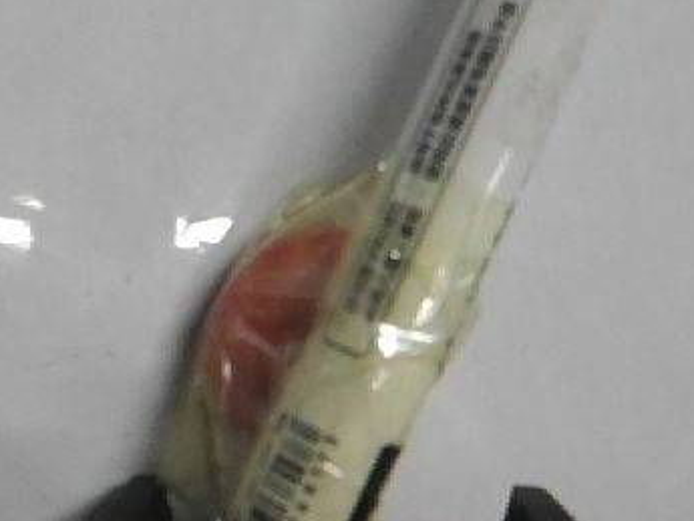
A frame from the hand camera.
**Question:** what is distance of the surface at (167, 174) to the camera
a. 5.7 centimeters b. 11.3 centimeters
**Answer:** b

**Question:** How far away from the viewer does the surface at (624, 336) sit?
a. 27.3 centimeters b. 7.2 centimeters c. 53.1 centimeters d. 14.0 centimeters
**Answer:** d

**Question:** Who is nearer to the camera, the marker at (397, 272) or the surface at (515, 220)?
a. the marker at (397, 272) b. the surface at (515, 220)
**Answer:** a

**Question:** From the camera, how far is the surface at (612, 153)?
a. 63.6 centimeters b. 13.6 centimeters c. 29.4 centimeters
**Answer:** b

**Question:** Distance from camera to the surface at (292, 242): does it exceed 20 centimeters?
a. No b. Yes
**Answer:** a

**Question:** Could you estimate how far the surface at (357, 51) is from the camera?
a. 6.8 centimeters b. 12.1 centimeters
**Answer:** b

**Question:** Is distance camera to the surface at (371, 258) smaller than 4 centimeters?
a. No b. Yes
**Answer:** a

